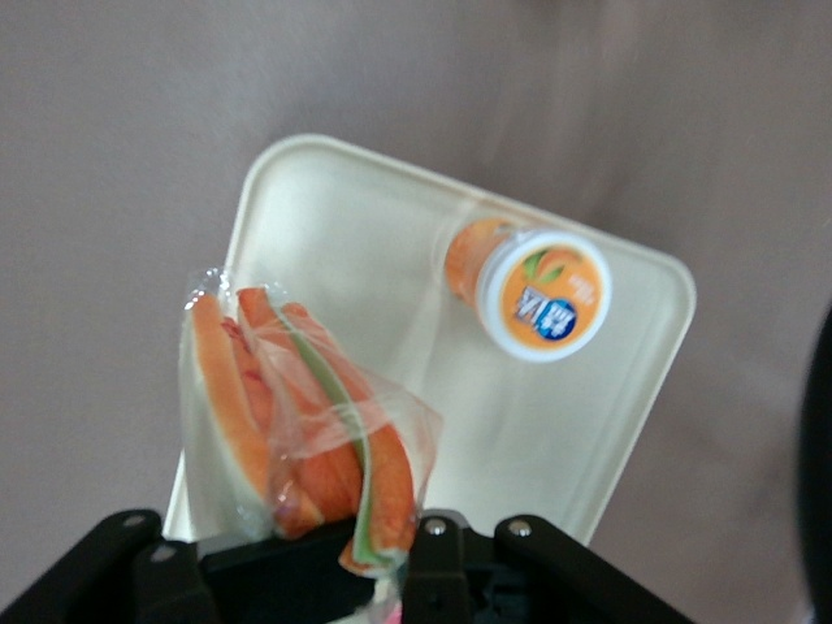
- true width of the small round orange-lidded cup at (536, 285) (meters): 0.05
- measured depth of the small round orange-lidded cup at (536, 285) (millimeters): 199
